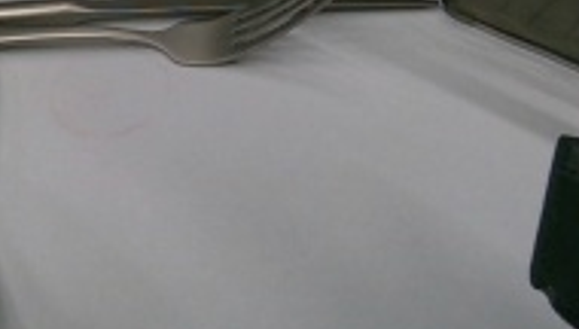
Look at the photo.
Operator: what depth is the point at (425, 92) at
Use inches. No need to be exact.
Robot: 8 inches
Operator: what depth is the point at (178, 272) at
Use inches. No need to be exact.
Robot: 7 inches
Operator: what depth is the point at (245, 211) at
Use inches. No need to be exact.
Robot: 7 inches
